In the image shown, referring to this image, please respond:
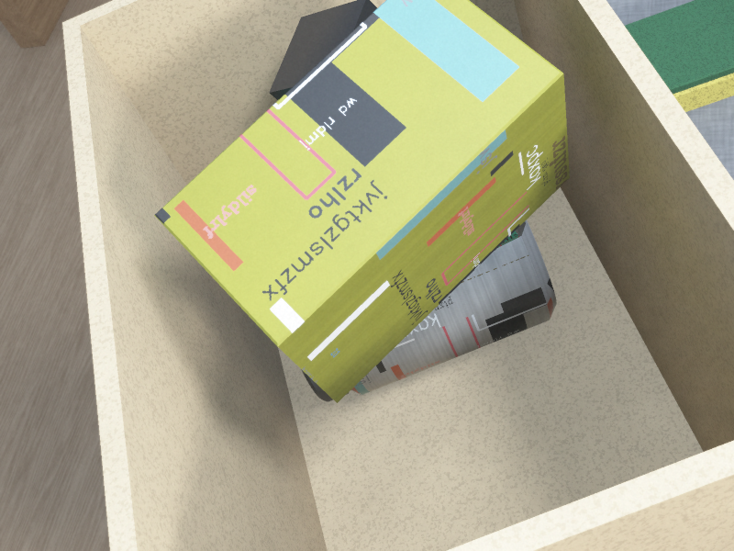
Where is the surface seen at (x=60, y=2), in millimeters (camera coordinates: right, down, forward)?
(-621, -553, 2078)

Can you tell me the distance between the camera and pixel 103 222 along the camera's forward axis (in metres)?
0.366

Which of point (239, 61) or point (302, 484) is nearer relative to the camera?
point (239, 61)

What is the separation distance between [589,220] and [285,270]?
0.843 ft

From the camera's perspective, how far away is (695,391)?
1.422ft

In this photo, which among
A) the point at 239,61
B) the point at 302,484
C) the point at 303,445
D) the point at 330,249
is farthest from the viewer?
the point at 303,445

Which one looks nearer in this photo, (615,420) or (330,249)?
(330,249)

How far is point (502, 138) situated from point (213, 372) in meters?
0.172

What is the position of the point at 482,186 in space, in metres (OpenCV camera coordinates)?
(0.038, -0.029, 0.342)

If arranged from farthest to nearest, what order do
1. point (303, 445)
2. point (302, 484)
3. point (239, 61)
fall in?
point (303, 445) → point (302, 484) → point (239, 61)

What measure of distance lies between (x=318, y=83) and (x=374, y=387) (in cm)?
21.7

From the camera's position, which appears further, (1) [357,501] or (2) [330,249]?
(1) [357,501]

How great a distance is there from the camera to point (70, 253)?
165.9cm

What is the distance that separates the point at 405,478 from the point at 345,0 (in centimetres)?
23.3

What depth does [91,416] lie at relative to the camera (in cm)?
144.6

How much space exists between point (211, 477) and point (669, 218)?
186 millimetres

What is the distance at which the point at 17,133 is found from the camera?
74.56 inches

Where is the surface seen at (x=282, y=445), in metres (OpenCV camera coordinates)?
(-0.041, 0.083, 0.499)

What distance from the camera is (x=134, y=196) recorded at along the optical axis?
0.419m

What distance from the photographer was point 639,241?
42.3 centimetres

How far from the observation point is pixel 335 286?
1.036 ft

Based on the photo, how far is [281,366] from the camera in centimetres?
57.4

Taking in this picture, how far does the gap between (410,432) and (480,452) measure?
39mm
